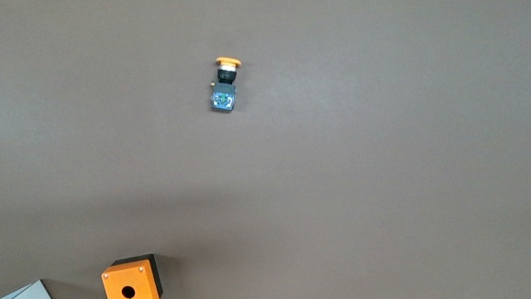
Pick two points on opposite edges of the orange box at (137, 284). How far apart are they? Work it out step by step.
Physical span ~ 8.7 cm
Edges: (105, 293), (158, 279)
Apparent span = sqrt((158 - 105)**2 + (293 - 279)**2) = 55 px
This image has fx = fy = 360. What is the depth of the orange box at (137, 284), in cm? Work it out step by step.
Depth = focal length * physical span / apparent span = 360 * 8.7 / 55 = 56.9 cm
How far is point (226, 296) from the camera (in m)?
0.640
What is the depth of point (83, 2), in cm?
55.0
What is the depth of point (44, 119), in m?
0.584
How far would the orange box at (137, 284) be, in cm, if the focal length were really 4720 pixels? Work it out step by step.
Depth = focal length * physical span / apparent span = 4720 * 8.7 / 55 = 746.6 cm
